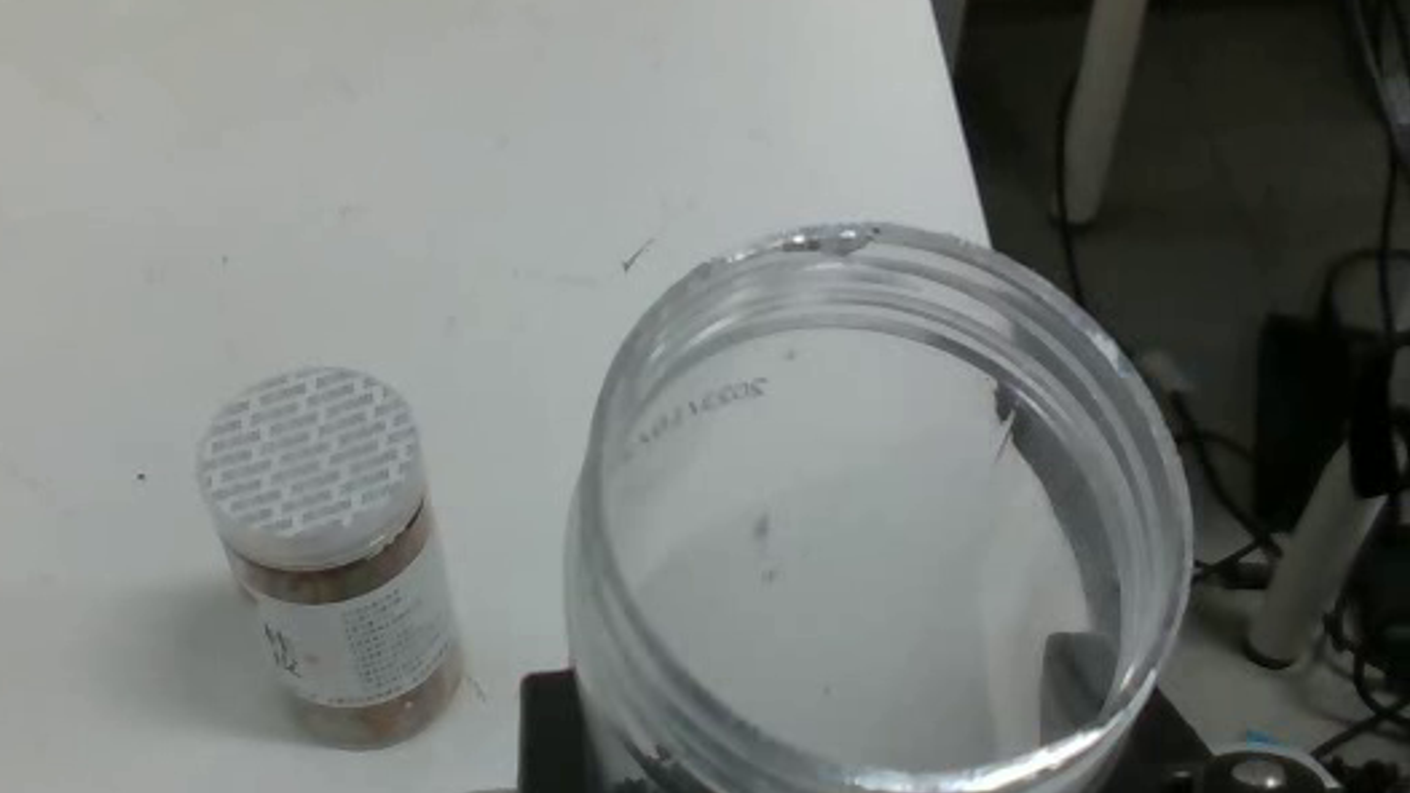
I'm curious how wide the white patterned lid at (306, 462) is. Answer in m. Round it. 0.06 m
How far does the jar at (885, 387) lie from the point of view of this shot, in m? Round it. 0.19 m
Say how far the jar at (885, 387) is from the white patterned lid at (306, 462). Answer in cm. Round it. 29 cm
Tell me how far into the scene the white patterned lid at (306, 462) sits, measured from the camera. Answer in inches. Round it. 18 in
